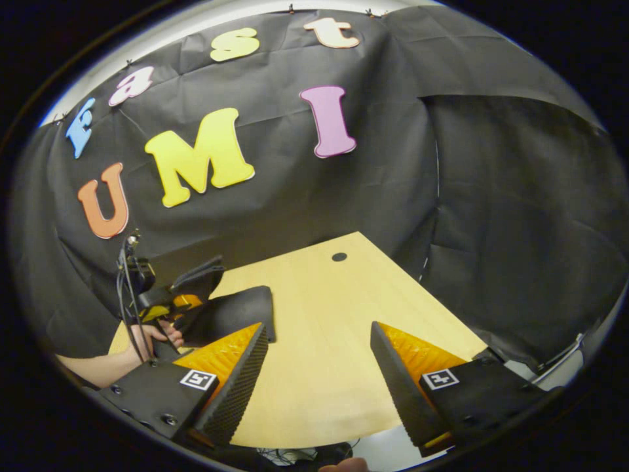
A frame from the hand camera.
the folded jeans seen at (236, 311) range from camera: 21 in
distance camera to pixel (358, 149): 29 in
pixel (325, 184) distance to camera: 30 in
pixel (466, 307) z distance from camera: 32 in
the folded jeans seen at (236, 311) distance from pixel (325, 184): 23 in
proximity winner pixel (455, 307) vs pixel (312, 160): pixel (312, 160)
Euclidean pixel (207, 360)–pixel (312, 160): 30 in
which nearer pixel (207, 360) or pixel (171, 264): pixel (207, 360)
